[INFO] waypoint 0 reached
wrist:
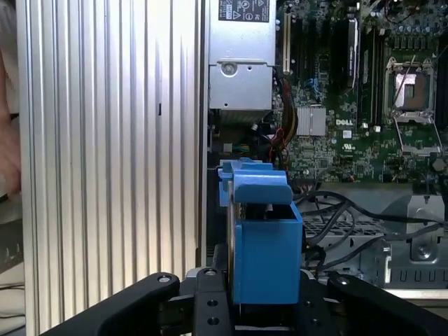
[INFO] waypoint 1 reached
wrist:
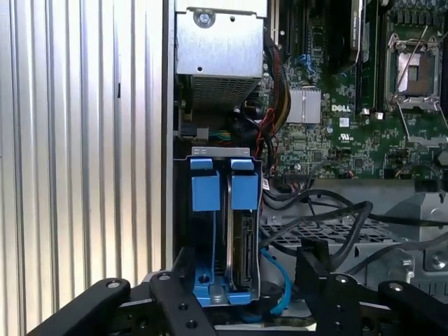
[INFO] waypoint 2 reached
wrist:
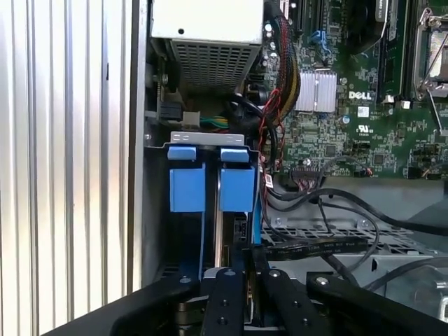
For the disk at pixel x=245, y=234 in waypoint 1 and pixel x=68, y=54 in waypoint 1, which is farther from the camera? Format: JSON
{"value": "pixel x=68, y=54 in waypoint 1"}
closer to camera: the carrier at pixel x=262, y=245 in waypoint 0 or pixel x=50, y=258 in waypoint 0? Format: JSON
{"value": "carrier at pixel x=262, y=245 in waypoint 0"}
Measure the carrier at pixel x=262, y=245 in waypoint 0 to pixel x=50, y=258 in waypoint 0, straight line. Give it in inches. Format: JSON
{"value_in": 18.2}
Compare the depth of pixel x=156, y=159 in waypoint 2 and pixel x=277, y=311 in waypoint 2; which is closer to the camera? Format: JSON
{"value": "pixel x=277, y=311 in waypoint 2"}
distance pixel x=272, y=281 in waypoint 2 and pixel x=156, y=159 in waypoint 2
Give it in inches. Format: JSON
{"value_in": 4.1}
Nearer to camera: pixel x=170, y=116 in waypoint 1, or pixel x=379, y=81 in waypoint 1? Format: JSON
{"value": "pixel x=170, y=116 in waypoint 1"}
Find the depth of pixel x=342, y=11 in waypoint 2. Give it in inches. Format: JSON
{"value_in": 11.8}
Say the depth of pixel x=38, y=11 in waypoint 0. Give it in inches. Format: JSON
{"value_in": 16.7}
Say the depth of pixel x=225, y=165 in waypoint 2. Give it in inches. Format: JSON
{"value_in": 6.7}
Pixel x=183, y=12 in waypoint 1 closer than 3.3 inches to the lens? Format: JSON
{"value": false}
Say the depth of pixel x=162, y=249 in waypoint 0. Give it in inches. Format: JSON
{"value_in": 17.5}
